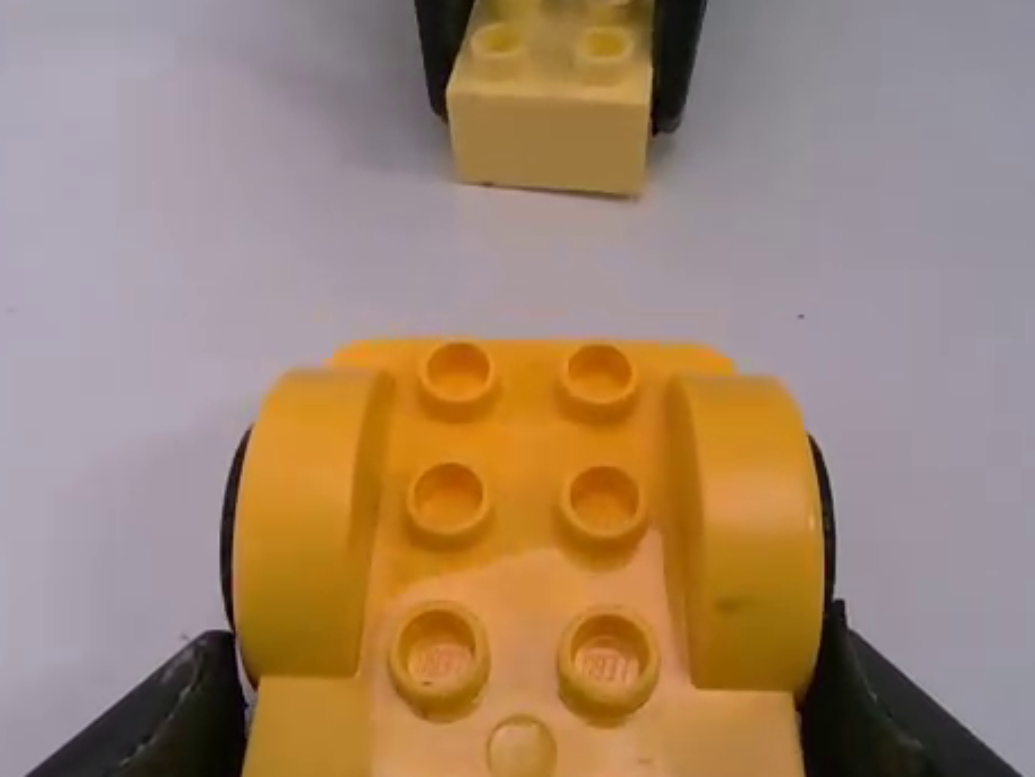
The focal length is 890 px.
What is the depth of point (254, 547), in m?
0.08
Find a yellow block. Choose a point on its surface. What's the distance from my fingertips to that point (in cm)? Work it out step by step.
Where the fingertips would meet: at (501, 687), depth ≈ 9.5 cm
Yellow block: at (551, 84), depth ≈ 13.8 cm
Forward = object depth − fingertip depth = 13.8 − 9.5 = 4.3 cm
Right of the fingertips ≈ 0.8 cm
Down from the fingertips ≈ -7.9 cm
Straight-line distance = √(forward² + right² + down²) = √(4.3² + 0.8² + (-7.9)²) = 9.0 cm
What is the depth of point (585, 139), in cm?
14.2
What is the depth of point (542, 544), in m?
0.09
